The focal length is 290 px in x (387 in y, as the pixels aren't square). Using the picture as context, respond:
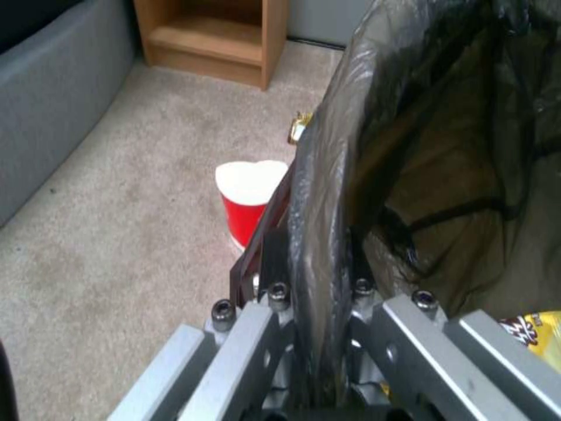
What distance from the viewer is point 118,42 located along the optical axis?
81.8cm

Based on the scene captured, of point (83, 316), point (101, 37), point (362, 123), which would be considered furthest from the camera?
point (101, 37)

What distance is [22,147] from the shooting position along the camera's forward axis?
577 millimetres

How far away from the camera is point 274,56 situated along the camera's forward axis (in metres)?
0.961

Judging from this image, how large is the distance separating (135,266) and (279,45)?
0.731 metres

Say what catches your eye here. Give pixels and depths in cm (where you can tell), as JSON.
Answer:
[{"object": "dark liner", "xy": [328, 176]}, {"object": "red-and-white cup", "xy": [248, 199], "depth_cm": 50.9}]

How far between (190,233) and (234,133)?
10.89 inches

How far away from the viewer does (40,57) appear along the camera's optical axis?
587mm

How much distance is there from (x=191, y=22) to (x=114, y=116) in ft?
1.280

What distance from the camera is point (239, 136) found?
30.88 inches

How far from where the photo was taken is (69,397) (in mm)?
419

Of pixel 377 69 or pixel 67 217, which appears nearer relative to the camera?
pixel 377 69

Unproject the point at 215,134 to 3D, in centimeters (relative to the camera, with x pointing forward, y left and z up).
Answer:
(78.1, 17.5, 15.9)

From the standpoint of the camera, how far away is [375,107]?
11.7 cm

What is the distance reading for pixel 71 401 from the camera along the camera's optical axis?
416 mm

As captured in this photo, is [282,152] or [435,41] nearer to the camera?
[435,41]

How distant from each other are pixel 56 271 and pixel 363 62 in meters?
0.614

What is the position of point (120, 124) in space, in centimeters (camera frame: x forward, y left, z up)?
(76.9, 42.6, 17.7)
